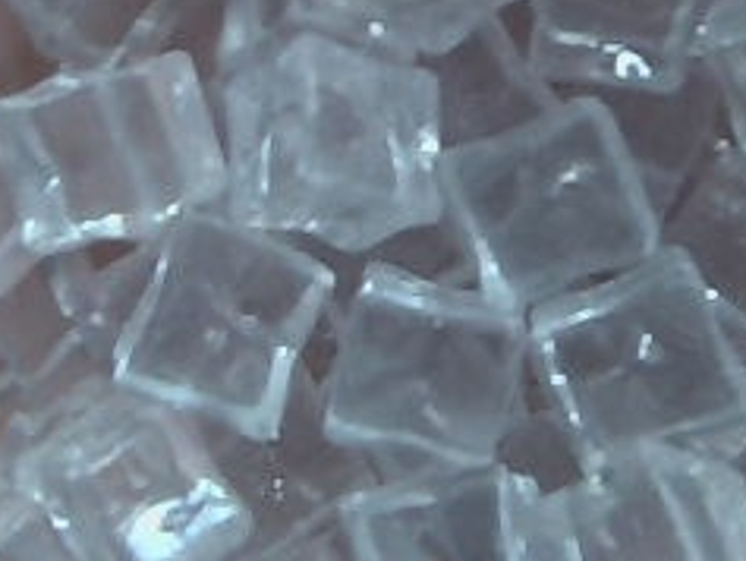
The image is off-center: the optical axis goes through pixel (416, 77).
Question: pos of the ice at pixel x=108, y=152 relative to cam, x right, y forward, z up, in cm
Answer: (-4.1, 19.5, -1.0)

